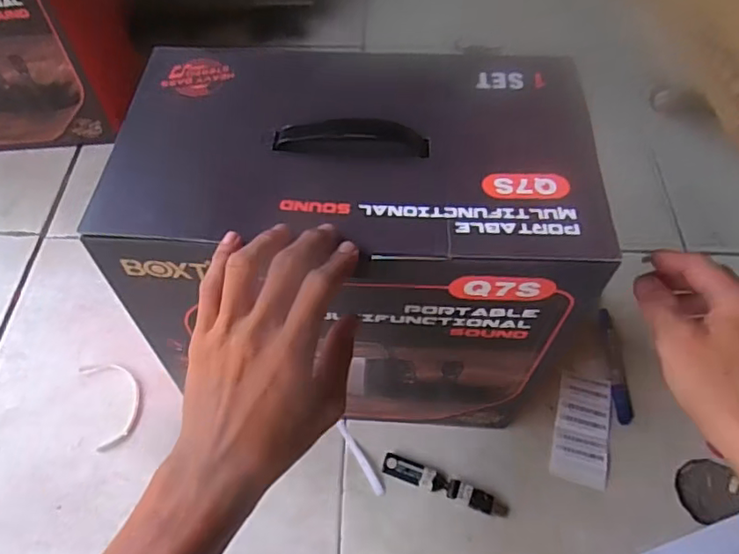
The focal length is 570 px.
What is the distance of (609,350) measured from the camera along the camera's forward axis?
630 millimetres

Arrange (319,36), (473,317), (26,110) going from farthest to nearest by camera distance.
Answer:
(319,36) → (26,110) → (473,317)

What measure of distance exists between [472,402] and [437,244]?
0.727 feet

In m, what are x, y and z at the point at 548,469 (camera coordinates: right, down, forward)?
(0.172, 0.185, 0.563)

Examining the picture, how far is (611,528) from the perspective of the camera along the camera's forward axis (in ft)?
1.77

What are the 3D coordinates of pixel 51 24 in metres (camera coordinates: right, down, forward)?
(-0.371, -0.295, 0.645)

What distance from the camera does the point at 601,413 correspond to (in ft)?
1.95

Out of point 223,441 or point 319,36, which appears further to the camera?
point 319,36

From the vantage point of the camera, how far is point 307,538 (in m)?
0.53

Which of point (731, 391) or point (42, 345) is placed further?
point (42, 345)

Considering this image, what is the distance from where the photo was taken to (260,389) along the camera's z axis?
0.29 m

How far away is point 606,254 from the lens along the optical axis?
34.3 cm

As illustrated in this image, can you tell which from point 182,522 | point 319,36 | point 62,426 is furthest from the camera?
point 319,36

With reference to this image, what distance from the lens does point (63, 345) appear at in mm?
618

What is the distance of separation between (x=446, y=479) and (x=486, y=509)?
1.71 inches

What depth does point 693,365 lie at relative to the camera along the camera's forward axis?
13.78 inches

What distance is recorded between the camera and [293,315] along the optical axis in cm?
29.5

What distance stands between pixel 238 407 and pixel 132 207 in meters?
0.16

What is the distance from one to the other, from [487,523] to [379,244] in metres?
0.33

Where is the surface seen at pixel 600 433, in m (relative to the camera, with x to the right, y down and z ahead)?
(0.229, 0.156, 0.583)

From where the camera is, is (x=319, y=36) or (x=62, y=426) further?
(x=319, y=36)

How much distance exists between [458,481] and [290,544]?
168 millimetres

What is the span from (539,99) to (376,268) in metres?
0.19
